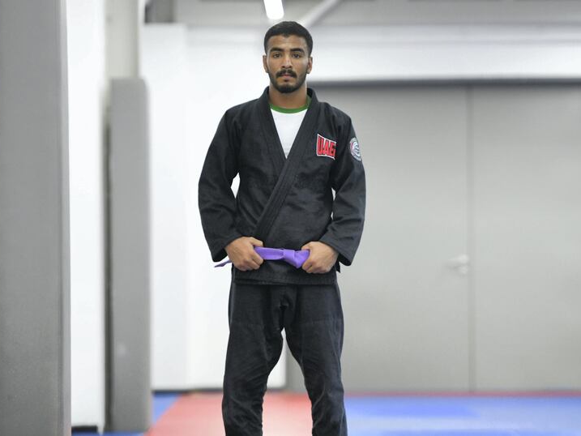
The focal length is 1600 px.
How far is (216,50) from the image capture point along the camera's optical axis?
1121 cm

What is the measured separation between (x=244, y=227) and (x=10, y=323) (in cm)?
95

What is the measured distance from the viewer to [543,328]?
1136 centimetres

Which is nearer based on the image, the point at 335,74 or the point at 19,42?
the point at 19,42

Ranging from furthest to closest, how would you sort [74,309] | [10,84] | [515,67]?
[515,67]
[74,309]
[10,84]

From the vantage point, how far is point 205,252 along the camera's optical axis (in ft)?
36.6

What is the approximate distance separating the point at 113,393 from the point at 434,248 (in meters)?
3.92

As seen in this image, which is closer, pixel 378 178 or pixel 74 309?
pixel 74 309

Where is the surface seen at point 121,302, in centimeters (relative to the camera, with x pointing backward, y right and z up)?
(-808, -85, -43)

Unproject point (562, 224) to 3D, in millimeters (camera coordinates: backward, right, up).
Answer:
(-11412, 1937, -49)

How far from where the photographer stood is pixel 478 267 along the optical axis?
1139 cm

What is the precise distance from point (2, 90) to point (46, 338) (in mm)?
796

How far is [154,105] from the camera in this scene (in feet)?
35.8

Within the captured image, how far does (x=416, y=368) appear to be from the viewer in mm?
11331

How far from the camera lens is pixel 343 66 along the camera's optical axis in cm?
1115

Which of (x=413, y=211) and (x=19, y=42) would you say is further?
(x=413, y=211)

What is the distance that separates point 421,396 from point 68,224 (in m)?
5.90

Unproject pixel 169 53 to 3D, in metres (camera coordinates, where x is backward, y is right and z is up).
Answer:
(-10.99, -0.83, 1.12)

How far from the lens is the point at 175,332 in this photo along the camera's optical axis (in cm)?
1098

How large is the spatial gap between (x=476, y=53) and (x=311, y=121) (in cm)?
668

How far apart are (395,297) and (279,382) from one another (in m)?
1.04

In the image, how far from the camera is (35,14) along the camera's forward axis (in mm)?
5076

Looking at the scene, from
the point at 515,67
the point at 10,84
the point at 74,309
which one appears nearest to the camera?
the point at 10,84
